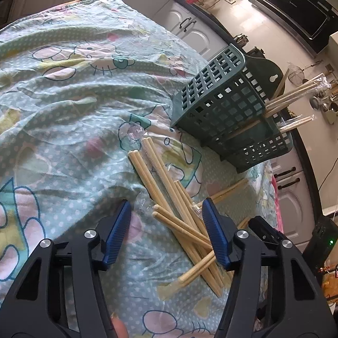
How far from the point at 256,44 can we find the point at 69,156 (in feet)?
5.334

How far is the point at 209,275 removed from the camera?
0.466ft

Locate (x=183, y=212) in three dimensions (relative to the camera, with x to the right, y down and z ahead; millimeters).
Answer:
(14, 41, 150)

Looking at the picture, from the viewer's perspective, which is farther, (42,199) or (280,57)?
(280,57)

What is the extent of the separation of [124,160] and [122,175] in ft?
0.042

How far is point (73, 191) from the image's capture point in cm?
9.4

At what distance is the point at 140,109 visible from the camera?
166mm

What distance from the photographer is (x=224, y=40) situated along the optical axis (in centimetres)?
66.9

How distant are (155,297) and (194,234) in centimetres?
6.9

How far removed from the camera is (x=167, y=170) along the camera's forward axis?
0.159 m

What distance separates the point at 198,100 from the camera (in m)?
0.165

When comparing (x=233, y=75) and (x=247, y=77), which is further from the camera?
(x=247, y=77)

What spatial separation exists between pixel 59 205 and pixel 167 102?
183mm

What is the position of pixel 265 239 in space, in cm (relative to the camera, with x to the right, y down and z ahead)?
(14.9, 10.9, 19.7)

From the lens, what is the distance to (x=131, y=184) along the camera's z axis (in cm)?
12.6

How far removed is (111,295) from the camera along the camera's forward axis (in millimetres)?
79

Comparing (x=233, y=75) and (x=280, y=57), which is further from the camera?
(x=280, y=57)
